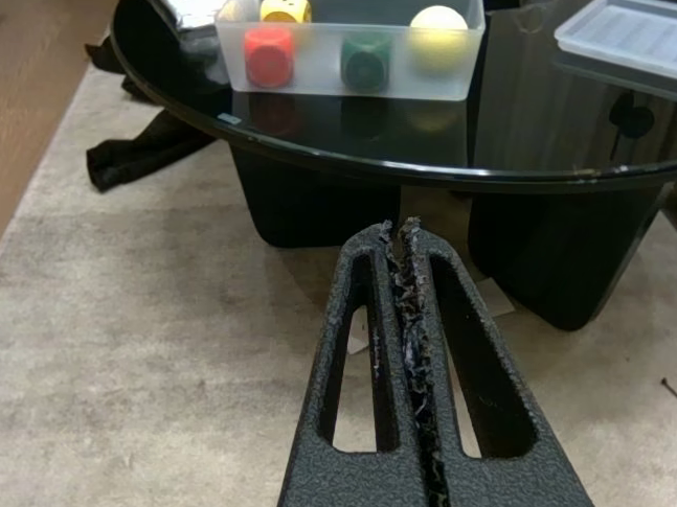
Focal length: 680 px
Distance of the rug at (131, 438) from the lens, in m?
0.868

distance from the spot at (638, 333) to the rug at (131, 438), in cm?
72.4

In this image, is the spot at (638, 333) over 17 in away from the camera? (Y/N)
Y

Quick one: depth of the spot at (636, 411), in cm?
89.9

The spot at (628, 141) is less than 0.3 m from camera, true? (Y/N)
N

